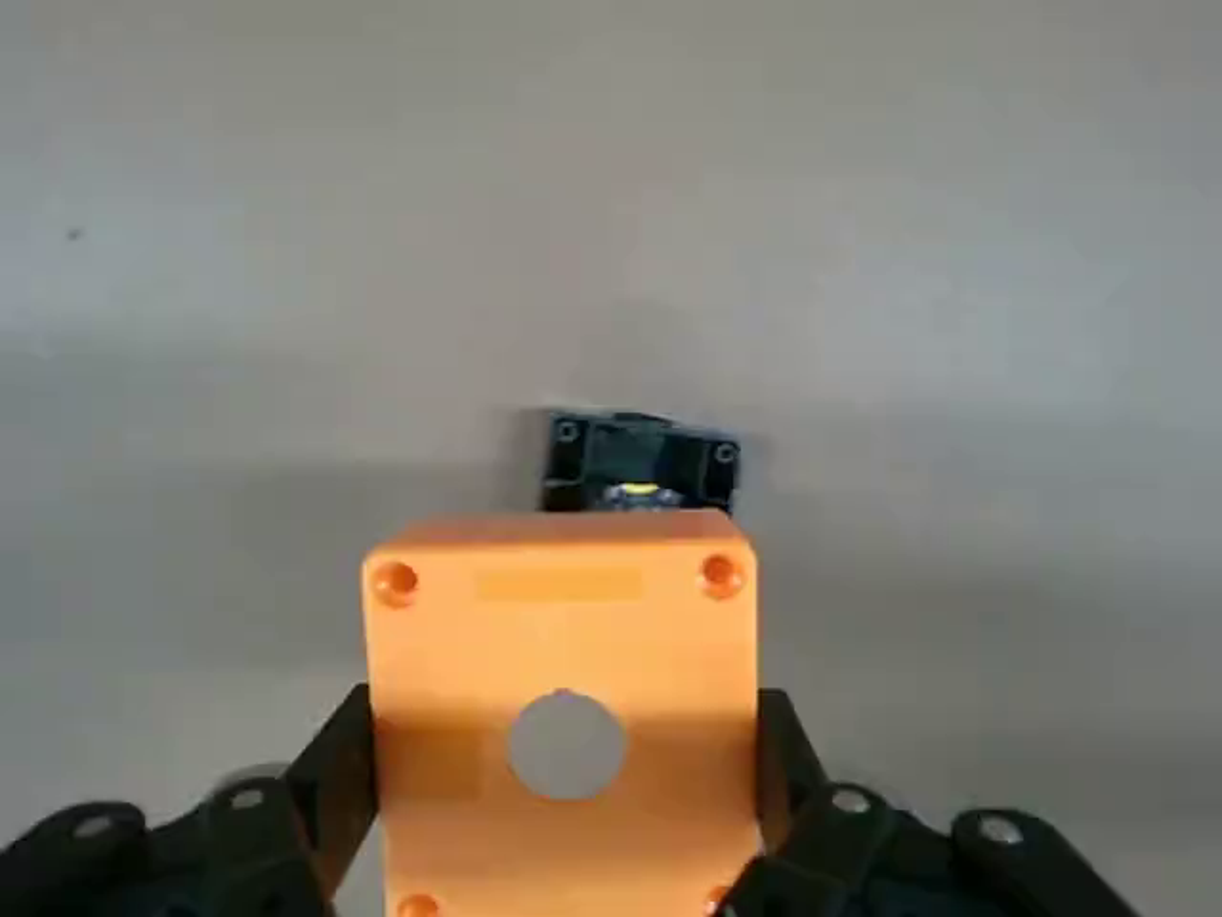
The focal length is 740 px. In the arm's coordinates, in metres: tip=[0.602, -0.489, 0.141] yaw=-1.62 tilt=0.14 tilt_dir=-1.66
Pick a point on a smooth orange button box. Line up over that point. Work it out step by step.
Smooth orange button box: pixel (575, 633)
Where the gripper would land: (575, 709)
Offset right in the picture ≈ -0.001 m
Offset up in the picture ≈ 0.024 m
Picture right, in the arm's axes = (cos(yaw), sin(yaw)) = (cos(-1.62), sin(-1.62)) = (-0.049, -0.999)
Picture up, in the arm's axes = (-sin(yaw), cos(yaw)) = (0.999, -0.049)
Move = offset right × picture right + offset up × picture up = -0.001 × (-0.049, -0.999) + 0.024 × (0.999, -0.049) = (0.024, 0.000) m
New position = tip + move = (0.602, -0.489) + (0.024, 0.000) = (0.626, -0.489) m
Length of the move = √(0.024² + 0.000²) = 0.024 m
Lined up to begin with (within 0.02 m)? 0.024 ≥ 0.02, so no
